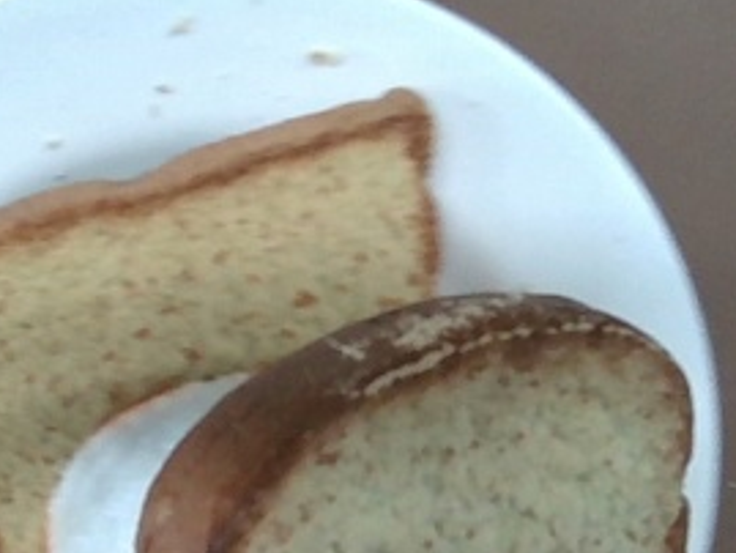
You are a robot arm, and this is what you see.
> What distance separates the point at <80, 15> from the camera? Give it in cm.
20.0 centimeters, roughly.
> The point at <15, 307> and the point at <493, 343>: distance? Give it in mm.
It comes to 96 millimeters.
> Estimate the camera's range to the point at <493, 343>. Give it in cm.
14.6 centimeters or so.
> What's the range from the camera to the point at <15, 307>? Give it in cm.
Roughly 19.5 centimeters from the viewpoint.
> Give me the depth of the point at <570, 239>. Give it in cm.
It's roughly 23.7 centimeters from the lens.
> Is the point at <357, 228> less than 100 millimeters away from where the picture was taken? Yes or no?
No
